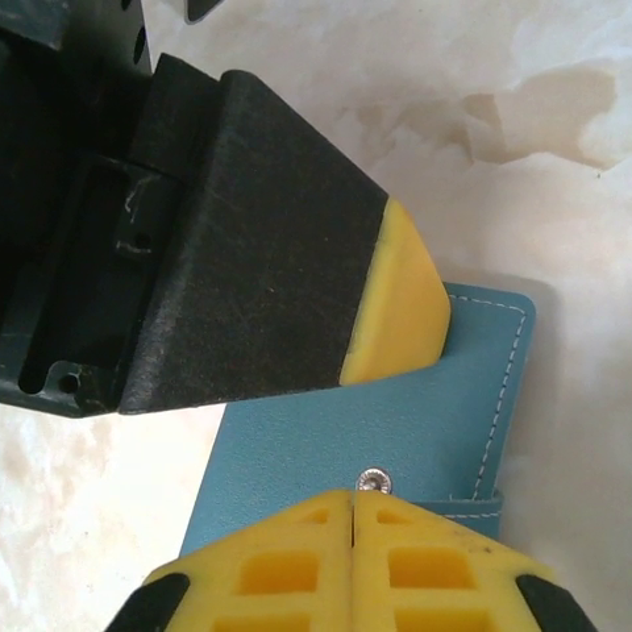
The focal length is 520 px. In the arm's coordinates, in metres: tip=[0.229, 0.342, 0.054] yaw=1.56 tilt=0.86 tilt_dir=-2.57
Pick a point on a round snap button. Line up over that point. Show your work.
Round snap button: pixel (374, 479)
Spot straight below the gripper: (429, 501)
Offset right in the picture ~ -0.009 m
Offset up in the picture ~ 0.005 m
Picture right, in the arm's axes = (cos(yaw), sin(yaw)) = (cos(1.56), sin(1.56)) = (0.011, 1.000)
Picture up, in the arm's axes = (-sin(yaw), cos(yaw)) = (-1.000, 0.011)
Move = offset right * picture right + offset up * picture up = -0.009 * (0.011, 1.000) + 0.005 * (-1.000, 0.011) = (-0.005, -0.009) m
Goal = tip + move = (0.229, 0.342) + (-0.005, -0.009) = (0.224, 0.333) m
Length of the move = sqrt((-0.005)**2 + (-0.009)**2) = 0.010 m
Lined up before moving (within 0.02 m)? 0.010 < 0.02, so yes
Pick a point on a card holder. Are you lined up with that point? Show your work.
Card holder: pixel (352, 415)
Spot straight below the gripper: (429, 501)
Offset right in the picture ~ -0.020 m
Offset up in the picture ~ 0.020 m
Picture right, in the arm's axes = (cos(yaw), sin(yaw)) = (cos(1.56), sin(1.56)) = (0.011, 1.000)
Picture up, in the arm's axes = (-sin(yaw), cos(yaw)) = (-1.000, 0.011)
Move = offset right * picture right + offset up * picture up = -0.020 * (0.011, 1.000) + 0.020 * (-1.000, 0.011) = (-0.020, -0.020) m
Goal = tip + move = (0.229, 0.342) + (-0.020, -0.020) = (0.209, 0.322) m
Length of the move = sqrt((-0.020)**2 + (-0.020)**2) = 0.028 m
Lined up (within 0.02 m)? 0.028 >= 0.02, so no
